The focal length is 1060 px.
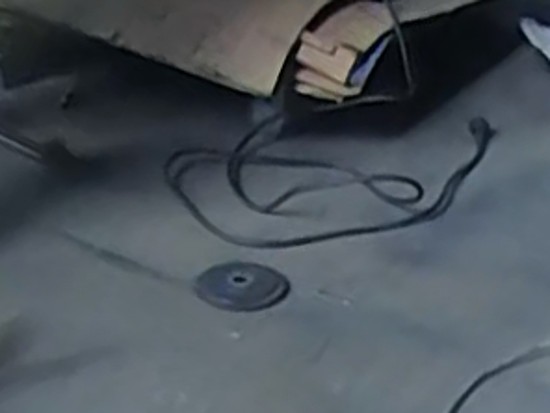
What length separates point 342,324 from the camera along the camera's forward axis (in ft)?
3.582

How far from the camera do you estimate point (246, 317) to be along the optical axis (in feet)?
3.608

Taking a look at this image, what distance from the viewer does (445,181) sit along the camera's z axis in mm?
1398

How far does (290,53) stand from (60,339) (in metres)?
0.537

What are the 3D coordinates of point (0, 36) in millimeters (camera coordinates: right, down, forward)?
(-424, -264, 1684)

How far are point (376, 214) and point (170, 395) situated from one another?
43.2cm

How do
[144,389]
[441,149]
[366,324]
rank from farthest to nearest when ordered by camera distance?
[441,149] → [366,324] → [144,389]

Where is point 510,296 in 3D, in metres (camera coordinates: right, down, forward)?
(0.257, 0.099, 1.151)

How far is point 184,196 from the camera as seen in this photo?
1356mm

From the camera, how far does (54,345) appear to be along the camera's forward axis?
108.3 cm

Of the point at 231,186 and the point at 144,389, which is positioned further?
the point at 231,186

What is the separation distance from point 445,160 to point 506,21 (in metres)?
0.515

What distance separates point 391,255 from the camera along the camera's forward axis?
1.224m

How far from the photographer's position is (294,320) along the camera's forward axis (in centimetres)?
109.5

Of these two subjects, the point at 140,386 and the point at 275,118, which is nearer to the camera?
the point at 140,386

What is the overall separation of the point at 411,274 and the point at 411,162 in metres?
0.263

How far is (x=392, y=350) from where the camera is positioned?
1.043m

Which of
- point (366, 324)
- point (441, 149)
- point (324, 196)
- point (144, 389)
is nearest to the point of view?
point (144, 389)

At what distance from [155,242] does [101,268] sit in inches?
2.64

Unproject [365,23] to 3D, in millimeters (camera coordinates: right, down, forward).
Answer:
(124, -253, 1461)

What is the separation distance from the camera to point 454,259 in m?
1.237

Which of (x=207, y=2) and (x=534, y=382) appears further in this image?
(x=207, y=2)

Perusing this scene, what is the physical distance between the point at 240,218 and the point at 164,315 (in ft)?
0.798
